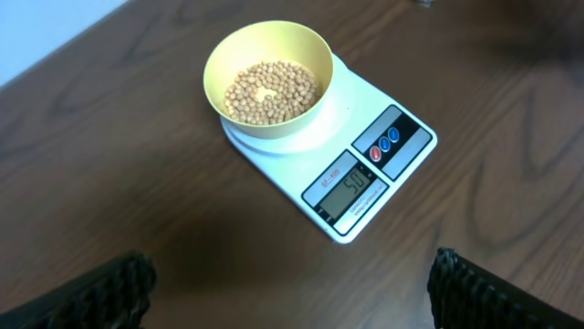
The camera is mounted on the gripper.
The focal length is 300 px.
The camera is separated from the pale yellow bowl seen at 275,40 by 31 cm.
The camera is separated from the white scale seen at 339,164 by 29 cm.
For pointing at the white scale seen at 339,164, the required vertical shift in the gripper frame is down.
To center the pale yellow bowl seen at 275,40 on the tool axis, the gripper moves 2 cm left and 5 cm up.
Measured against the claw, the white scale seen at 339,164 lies right.
